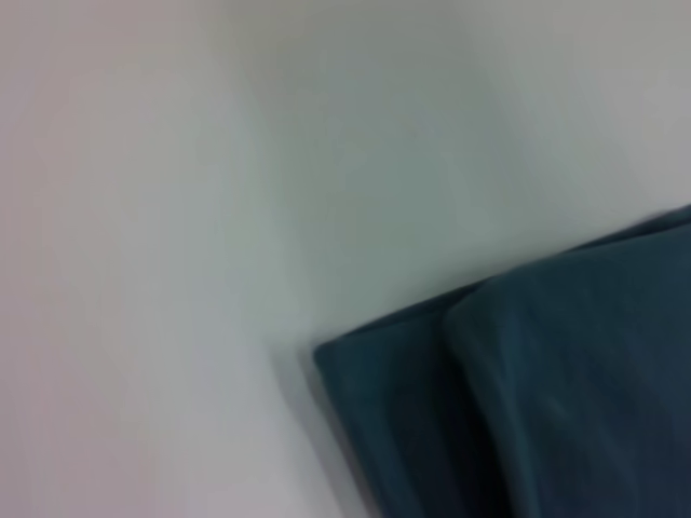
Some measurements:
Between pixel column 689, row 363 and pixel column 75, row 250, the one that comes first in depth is pixel column 75, row 250.
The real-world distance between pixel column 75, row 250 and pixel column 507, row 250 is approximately 16 centimeters.
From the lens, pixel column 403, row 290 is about 24 centimeters away.
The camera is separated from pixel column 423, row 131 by 27 centimeters.
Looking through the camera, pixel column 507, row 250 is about 26 centimeters away.
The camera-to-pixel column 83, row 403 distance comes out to 19 centimeters.
